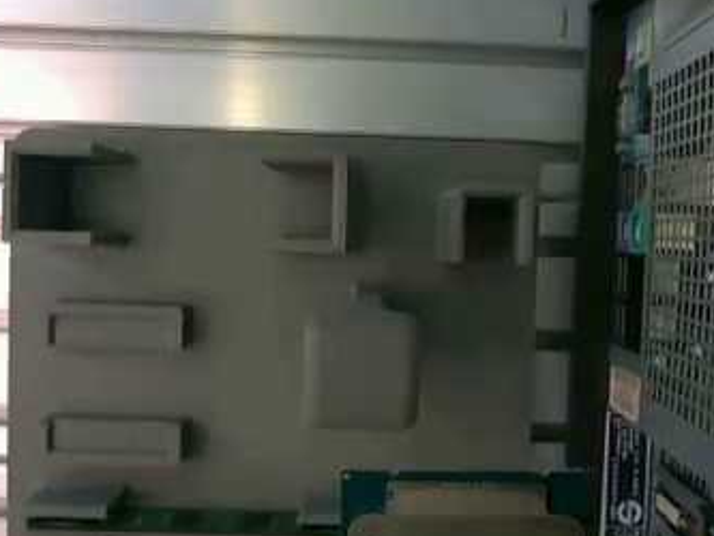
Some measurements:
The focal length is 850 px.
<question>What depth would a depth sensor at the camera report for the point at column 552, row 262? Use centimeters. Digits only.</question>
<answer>35.4</answer>
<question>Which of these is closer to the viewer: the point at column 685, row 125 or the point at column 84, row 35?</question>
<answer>point at column 685, row 125</answer>
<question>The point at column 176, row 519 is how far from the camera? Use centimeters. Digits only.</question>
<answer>34.8</answer>
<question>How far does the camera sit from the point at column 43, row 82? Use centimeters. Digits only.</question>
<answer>35.9</answer>
